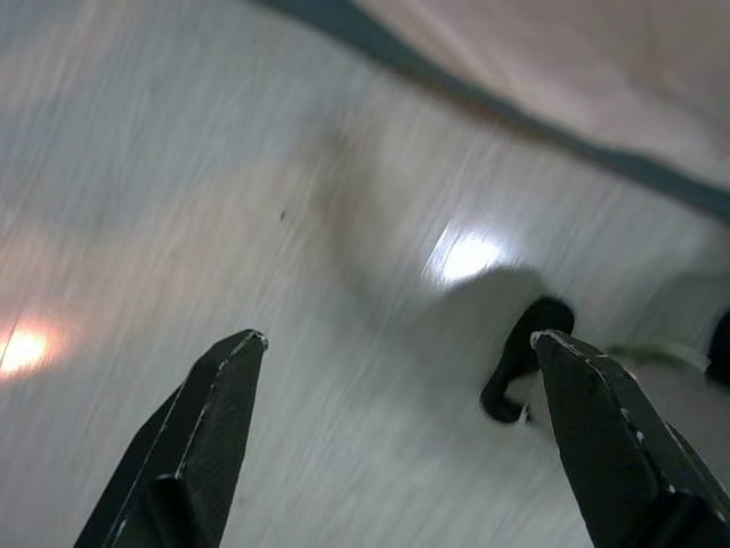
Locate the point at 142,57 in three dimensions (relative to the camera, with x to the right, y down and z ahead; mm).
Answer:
(-365, -346, 747)

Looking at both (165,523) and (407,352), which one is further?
(407,352)

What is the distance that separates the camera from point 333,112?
27.25 inches

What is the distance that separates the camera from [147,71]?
74.7 centimetres

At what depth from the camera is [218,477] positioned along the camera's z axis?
8.1 centimetres

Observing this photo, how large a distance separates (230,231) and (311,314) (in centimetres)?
18.1

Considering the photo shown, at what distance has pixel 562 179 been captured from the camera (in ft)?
2.09

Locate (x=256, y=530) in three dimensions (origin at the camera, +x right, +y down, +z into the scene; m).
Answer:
(-0.181, 0.414, 0.744)

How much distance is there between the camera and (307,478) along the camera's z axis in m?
0.73

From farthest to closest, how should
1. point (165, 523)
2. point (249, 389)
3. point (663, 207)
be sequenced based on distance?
point (663, 207) > point (249, 389) > point (165, 523)

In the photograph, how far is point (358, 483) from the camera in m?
0.71

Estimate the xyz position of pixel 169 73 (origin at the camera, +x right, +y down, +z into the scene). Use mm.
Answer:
(-318, -317, 740)

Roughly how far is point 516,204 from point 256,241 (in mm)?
387

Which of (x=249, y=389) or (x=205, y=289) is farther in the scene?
(x=205, y=289)

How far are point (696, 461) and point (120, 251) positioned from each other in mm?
825

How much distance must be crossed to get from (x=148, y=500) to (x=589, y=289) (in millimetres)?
660

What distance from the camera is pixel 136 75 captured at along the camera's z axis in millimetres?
751

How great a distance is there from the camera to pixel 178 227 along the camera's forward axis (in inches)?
29.08

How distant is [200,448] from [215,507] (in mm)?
13

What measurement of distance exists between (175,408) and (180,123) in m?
0.76

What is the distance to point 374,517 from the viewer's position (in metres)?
0.71

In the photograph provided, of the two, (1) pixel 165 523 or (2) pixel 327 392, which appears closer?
(1) pixel 165 523

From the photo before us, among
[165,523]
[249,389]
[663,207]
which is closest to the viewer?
[165,523]
